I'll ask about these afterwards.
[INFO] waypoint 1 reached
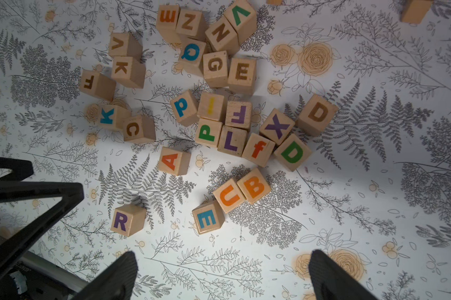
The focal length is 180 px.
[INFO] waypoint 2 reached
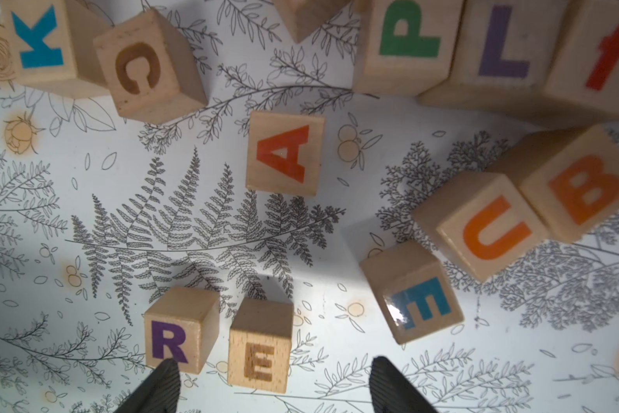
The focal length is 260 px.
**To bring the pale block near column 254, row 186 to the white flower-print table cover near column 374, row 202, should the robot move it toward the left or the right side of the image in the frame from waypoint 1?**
right

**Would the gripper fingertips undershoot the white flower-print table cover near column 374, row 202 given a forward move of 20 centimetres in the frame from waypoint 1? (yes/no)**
no

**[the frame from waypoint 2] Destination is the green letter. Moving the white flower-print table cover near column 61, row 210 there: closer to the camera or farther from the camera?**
closer

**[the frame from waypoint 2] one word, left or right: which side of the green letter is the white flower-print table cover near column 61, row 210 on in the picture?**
left

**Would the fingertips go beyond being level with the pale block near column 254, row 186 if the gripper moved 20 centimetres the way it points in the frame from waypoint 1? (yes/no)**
yes

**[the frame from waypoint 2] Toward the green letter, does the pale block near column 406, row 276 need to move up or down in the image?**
up

